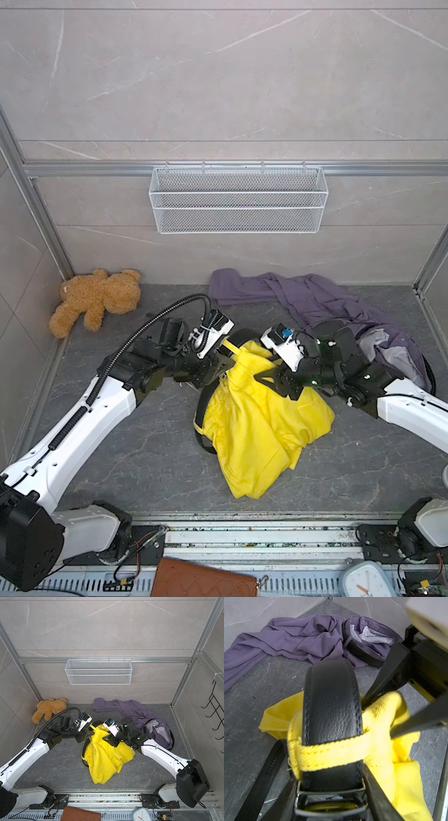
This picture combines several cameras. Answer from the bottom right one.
camera proximity the black belt seen at x=331, y=706 vs pixel x=434, y=677: The black belt seen at x=331, y=706.
pixel x=426, y=741 depth (from camera): 37.1 centimetres.
distance camera to pixel x=342, y=756: 7.0 centimetres.
pixel x=292, y=648 depth from viewpoint: 43.9 centimetres.
camera proximity pixel x=293, y=609 vs pixel x=389, y=686: Pixel x=389, y=686.
depth at pixel x=224, y=786: 26.8 centimetres.
real distance the black belt seen at x=331, y=706 to pixel x=224, y=786: 34.6 centimetres.
d(pixel x=434, y=677, pixel x=292, y=648): 44.2 centimetres.
